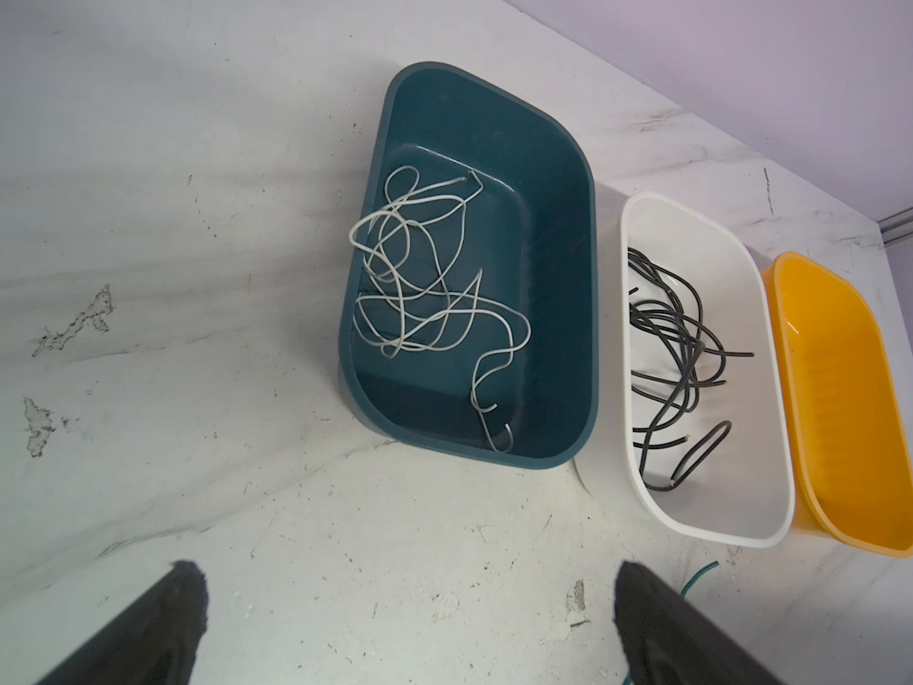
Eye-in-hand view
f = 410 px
Is the teal bin at (582, 347) right of the gripper or left of it? The teal bin at (582, 347)? right.
Along the direction of approach, how far does the teal bin at (582, 347) lie ahead of the tips? A rough figure will do. Approximately 18 cm.
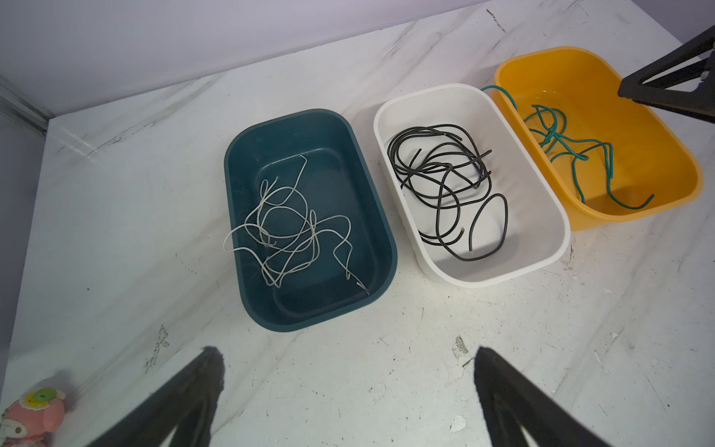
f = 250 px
Is the tub at (392, 247) right of the gripper or left of it? The tub at (392, 247)? right.
Along the direction of approach, how far does the tub at (392, 247) lie ahead of the tips? A rough figure will do. Approximately 16 cm.
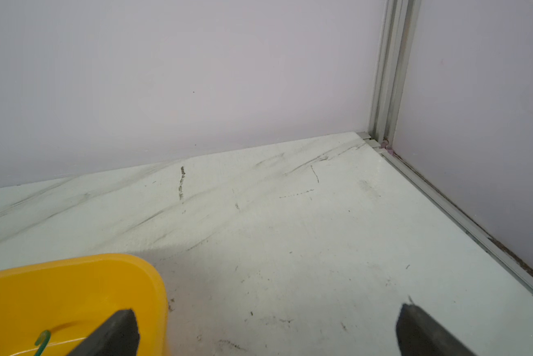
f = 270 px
Is the yellow bin at (4, 299) right of the gripper or left of it? The yellow bin at (4, 299)? left.
Along the direction of approach, how far does the yellow bin at (4, 299) lie ahead of the tips? A rough figure will do. Approximately 6 cm.
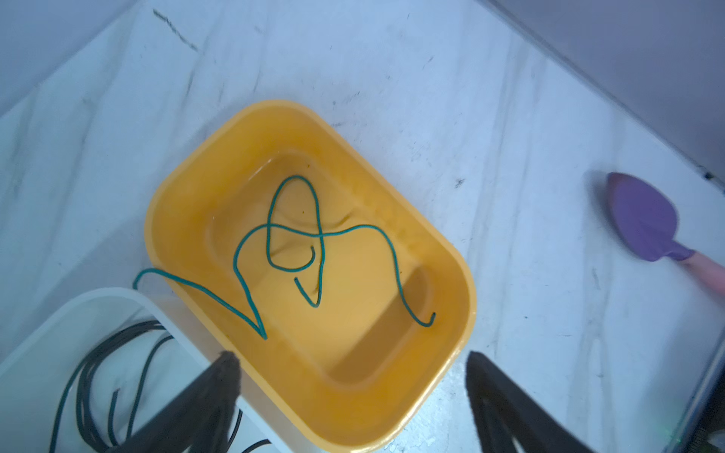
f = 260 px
Is the yellow bin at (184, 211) right of the gripper or left of it? The yellow bin? left.
Along the direction of approach, how far does the yellow bin lie ahead of the tips? A rough figure will do. Approximately 14 cm.
